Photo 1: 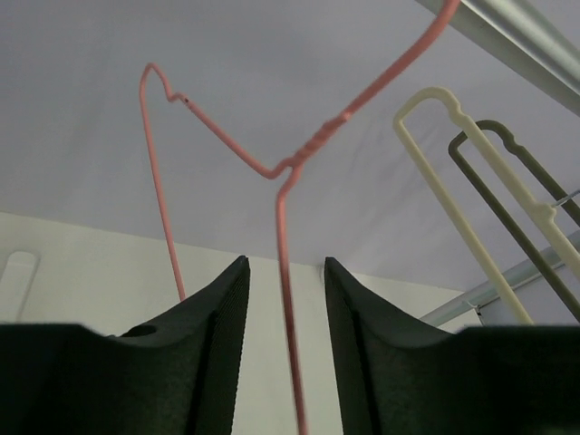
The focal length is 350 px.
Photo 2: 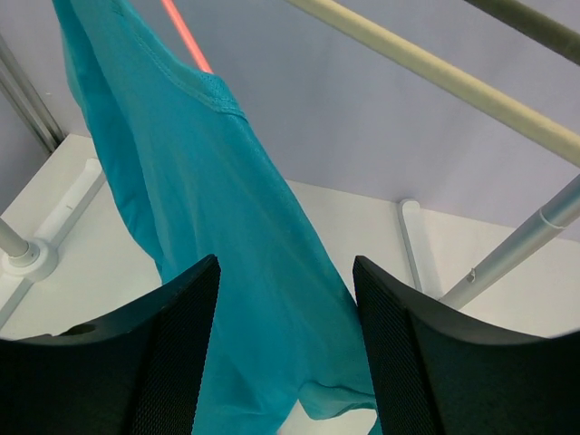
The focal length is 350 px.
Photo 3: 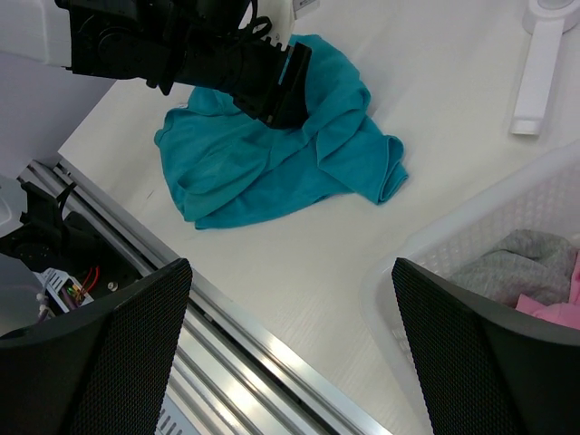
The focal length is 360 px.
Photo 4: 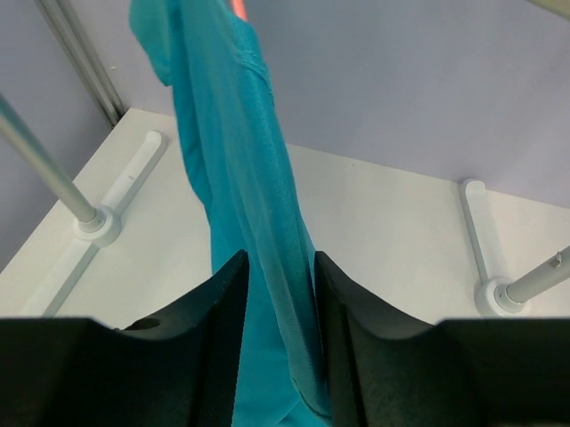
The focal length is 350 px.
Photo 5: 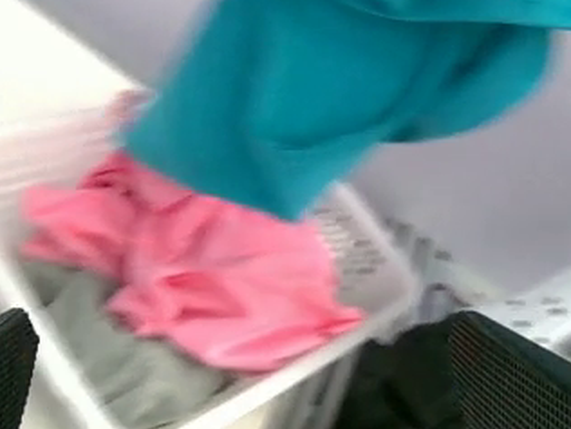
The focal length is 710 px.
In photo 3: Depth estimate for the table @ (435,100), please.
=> approx. 44.7 centimetres
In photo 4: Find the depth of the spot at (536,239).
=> approx. 49.7 centimetres
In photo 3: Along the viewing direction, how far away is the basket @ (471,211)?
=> approx. 28.2 centimetres
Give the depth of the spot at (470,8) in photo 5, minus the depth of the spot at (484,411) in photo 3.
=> 18.9 centimetres
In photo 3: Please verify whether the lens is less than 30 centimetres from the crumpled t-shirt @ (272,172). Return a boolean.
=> false
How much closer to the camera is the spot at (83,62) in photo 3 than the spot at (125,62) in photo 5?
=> 58.0 centimetres
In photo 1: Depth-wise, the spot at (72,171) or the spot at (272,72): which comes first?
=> the spot at (272,72)
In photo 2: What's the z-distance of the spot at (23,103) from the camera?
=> approx. 55.4 centimetres
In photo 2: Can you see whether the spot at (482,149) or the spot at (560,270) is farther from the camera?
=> the spot at (560,270)
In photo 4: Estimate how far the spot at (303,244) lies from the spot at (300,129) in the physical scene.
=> approx. 45.8 centimetres
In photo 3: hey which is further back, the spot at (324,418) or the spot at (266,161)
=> the spot at (266,161)
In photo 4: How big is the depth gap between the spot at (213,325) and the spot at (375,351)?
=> approx. 2.6 centimetres
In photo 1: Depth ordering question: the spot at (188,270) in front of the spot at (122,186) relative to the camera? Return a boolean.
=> false
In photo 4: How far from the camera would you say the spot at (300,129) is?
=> approx. 56.3 centimetres
